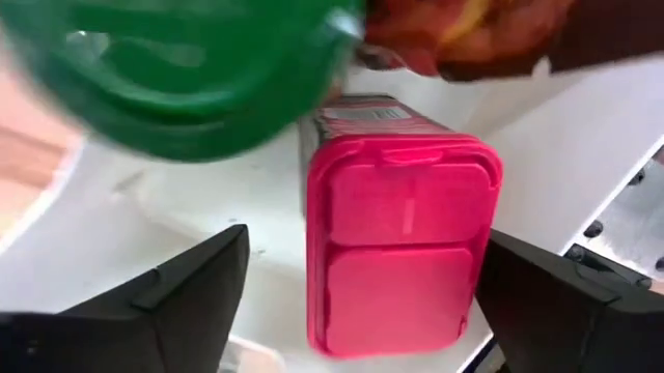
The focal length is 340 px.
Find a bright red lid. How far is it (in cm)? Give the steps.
Location: (399, 238)
Edge pixels: (307, 245), (485, 245)
Size in pixels = 485 − 307 = 178 px
Real size ≈ 4.4 cm
Depth = focal length × real size / size in pixels = 340 × 4.4 / 178 = 8.4 cm
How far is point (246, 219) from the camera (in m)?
0.169
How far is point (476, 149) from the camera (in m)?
0.075
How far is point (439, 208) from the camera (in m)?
0.078
